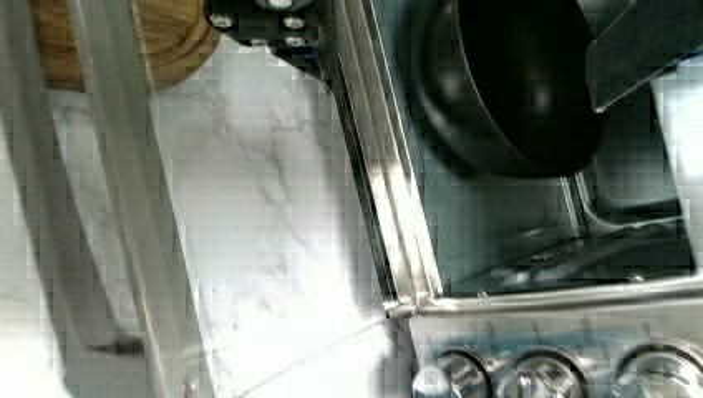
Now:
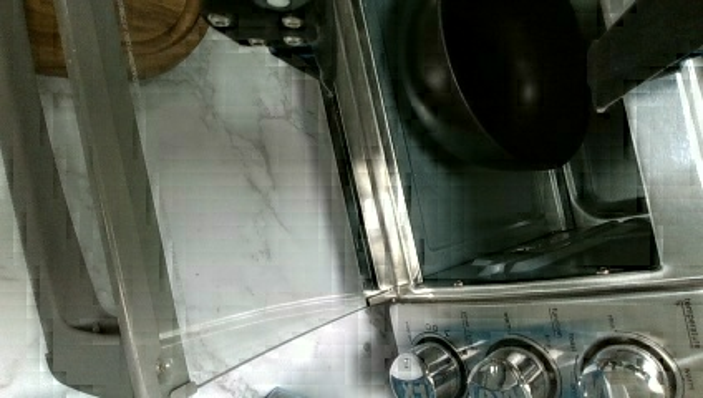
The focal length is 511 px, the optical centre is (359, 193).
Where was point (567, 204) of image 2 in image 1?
[580, 210]
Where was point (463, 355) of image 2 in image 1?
[489, 368]
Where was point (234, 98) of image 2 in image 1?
[246, 109]
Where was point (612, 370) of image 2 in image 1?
[650, 378]
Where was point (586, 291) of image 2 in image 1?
[619, 298]
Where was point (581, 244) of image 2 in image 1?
[601, 251]
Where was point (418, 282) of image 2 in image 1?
[438, 293]
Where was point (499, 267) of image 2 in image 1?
[523, 276]
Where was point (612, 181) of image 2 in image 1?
[625, 184]
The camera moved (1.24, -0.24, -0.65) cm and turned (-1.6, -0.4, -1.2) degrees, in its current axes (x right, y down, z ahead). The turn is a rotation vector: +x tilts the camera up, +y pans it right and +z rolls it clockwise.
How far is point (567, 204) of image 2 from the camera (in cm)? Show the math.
Same point in image 1: (580, 210)
Lens distortion: small
With the camera's turn undone = (580, 210) rotated by (1.6, 0.4, 1.2) degrees = (584, 200)
Disparity in x = 584 − 567 = 17 px
Pixels from centre = 584 − 359 = 225 px
Depth = (focal length × move right − pixels from centre × move ahead) ÷ disparity = (511 × 1.24 − 225 × (-0.65)) ÷ 17 = (633.64 − (-146.25)) ÷ 17 = 779.89 ÷ 17 = 45.9 cm
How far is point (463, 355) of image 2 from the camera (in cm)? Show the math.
Same point in image 1: (489, 368)
Lens distortion: small
With the camera's turn undone = (489, 368) rotated by (1.6, 0.4, 1.2) degrees = (488, 355)
Disparity in x = 488 − 463 = 25 px
Pixels from centre = 488 − 359 = 129 px
Depth = (focal length × move right − pixels from centre × move ahead) ÷ disparity = (511 × 1.24 − 129 × (-0.65)) ÷ 25 = (633.64 − (-83.85)) ÷ 25 = 717.49 ÷ 25 = 28.7 cm
